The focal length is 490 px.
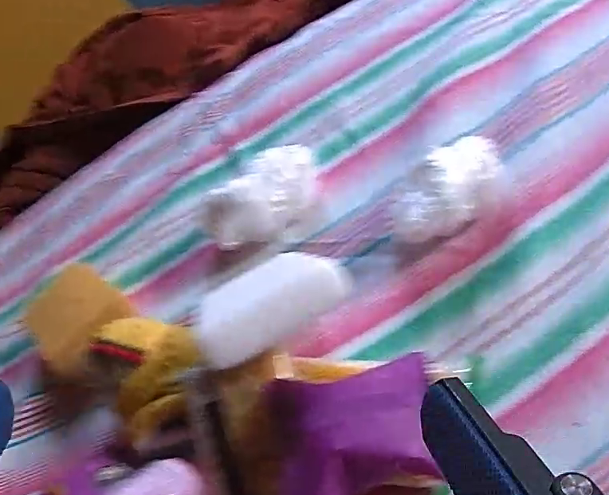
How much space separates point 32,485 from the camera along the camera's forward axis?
0.24 meters

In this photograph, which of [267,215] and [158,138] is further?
[158,138]

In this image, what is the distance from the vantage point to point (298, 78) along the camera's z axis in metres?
0.37

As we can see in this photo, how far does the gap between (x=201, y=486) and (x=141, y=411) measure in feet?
0.17

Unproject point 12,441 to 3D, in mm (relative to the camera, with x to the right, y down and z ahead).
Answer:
(-191, 135, 269)

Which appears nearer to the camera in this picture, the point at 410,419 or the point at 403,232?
the point at 410,419

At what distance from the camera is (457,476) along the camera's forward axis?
96mm

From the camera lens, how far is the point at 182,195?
344 mm

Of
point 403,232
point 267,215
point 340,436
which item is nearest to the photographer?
point 340,436

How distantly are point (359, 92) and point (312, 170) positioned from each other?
0.09 meters

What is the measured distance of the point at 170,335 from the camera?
0.769 ft

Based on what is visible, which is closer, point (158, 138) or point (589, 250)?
point (589, 250)

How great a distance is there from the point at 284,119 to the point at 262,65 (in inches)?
3.25

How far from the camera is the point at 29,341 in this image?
1.054 feet

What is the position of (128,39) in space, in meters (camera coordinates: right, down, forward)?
(-0.190, -0.235, 0.488)

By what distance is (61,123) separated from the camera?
0.49 metres

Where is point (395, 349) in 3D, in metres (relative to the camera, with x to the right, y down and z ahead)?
(0.043, 0.047, 0.224)

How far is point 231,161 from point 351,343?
171 millimetres

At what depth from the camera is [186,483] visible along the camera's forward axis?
0.18 meters

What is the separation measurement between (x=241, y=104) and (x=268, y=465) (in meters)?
0.28

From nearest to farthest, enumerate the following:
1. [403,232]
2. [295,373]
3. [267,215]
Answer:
[295,373] < [403,232] < [267,215]

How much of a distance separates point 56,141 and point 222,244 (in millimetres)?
347

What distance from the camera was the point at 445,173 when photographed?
0.739 ft
